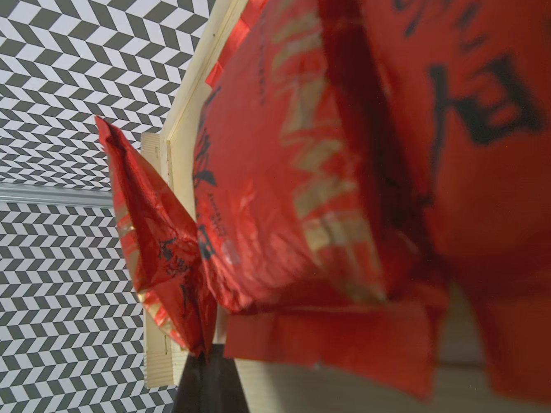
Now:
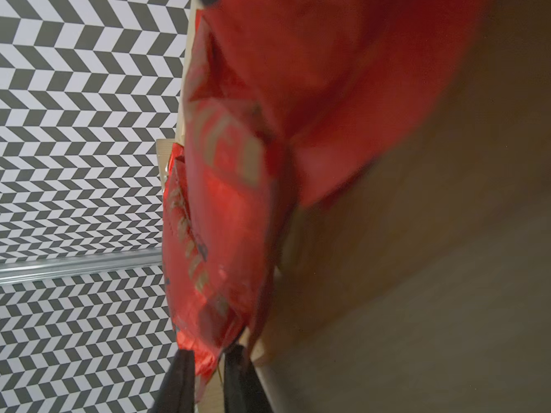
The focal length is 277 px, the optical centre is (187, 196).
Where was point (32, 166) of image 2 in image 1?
[1, 97]
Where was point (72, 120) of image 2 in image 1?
[52, 64]
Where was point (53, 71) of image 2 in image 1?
[39, 12]
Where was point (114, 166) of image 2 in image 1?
[89, 116]
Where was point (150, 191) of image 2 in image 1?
hidden
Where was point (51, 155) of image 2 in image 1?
[24, 91]
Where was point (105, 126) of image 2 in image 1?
[85, 78]
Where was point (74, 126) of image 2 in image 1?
[53, 70]
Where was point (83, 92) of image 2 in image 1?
[69, 41]
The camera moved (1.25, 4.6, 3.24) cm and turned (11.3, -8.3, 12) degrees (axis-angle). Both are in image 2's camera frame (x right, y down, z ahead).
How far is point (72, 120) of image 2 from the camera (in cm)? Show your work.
Match in image 1: (52, 64)
Lens distortion: small, but non-square pixels can throw off triangulation
Depth ≈ 38.1 cm
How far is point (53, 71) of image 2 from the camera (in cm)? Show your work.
Match in image 1: (39, 12)
Lens distortion: small, but non-square pixels can throw off triangulation
Depth ≈ 32.5 cm
